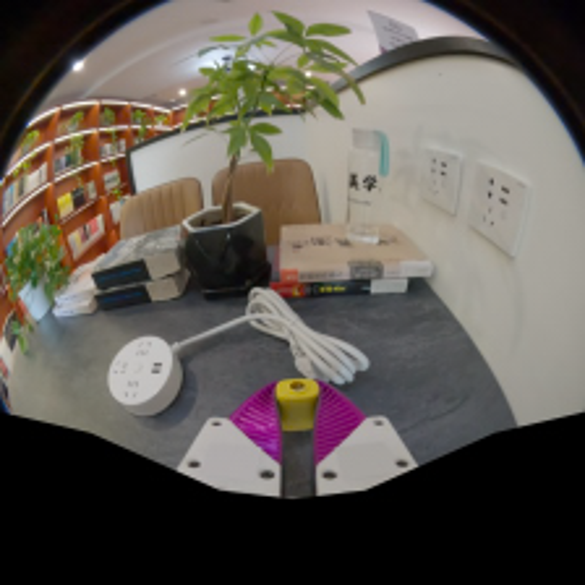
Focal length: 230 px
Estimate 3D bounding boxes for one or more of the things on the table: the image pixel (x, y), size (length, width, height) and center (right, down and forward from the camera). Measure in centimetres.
1. round white power strip: [144, 377]; [9.7, 9.3, 3.0]; [-17.0, 10.0, 20.9] cm

